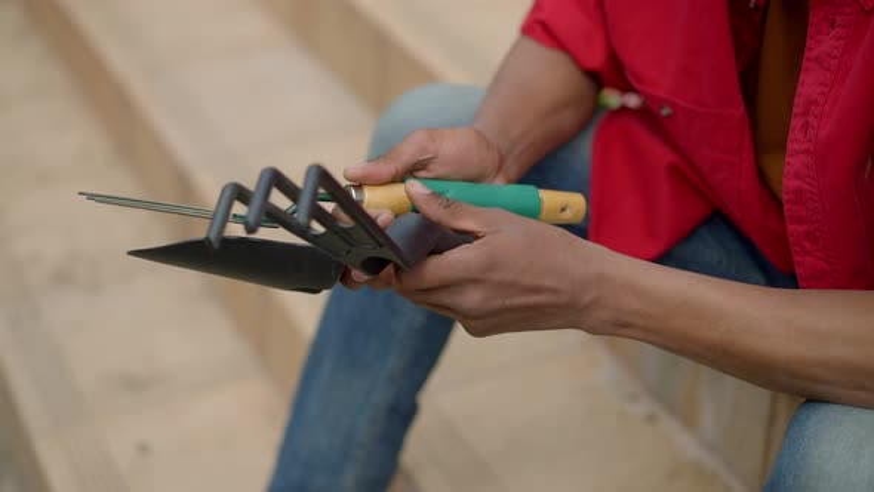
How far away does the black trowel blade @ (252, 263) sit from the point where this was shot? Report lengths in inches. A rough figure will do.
33 inches from the camera.
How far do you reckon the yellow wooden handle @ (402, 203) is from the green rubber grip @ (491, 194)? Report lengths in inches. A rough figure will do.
approx 2 inches
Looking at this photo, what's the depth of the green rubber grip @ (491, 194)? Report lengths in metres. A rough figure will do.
Roughly 0.94 metres.
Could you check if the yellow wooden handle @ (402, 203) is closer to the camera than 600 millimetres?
No
